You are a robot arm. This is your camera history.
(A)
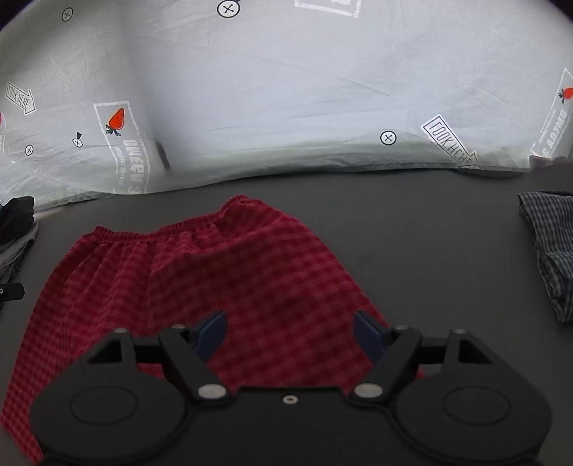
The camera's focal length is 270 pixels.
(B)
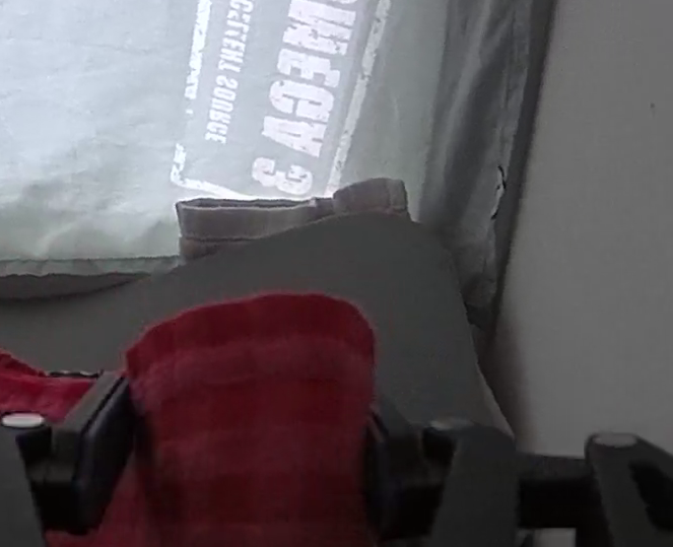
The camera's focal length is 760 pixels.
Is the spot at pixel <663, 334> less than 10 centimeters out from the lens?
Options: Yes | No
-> No
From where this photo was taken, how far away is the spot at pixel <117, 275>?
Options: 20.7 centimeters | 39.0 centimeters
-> 39.0 centimeters
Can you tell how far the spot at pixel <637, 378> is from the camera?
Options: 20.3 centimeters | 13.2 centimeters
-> 20.3 centimeters
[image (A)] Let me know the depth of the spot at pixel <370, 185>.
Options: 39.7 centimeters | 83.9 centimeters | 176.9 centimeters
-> 39.7 centimeters
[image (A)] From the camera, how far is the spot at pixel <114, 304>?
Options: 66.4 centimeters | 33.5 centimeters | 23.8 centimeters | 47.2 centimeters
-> 23.8 centimeters
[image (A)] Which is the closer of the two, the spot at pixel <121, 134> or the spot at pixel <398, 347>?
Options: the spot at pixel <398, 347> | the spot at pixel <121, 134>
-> the spot at pixel <398, 347>
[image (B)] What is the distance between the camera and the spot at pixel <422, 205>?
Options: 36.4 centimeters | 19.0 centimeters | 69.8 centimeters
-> 36.4 centimeters
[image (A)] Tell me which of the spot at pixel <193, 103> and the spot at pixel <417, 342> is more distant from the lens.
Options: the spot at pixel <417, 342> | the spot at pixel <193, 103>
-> the spot at pixel <193, 103>
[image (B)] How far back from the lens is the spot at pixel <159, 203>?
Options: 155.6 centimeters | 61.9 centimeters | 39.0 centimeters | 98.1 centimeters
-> 39.0 centimeters
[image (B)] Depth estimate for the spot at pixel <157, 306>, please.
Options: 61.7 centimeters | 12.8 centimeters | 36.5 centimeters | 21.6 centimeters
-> 36.5 centimeters
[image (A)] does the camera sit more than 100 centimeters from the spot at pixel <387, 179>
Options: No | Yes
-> No
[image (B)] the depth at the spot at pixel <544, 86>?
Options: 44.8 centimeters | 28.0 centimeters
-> 28.0 centimeters
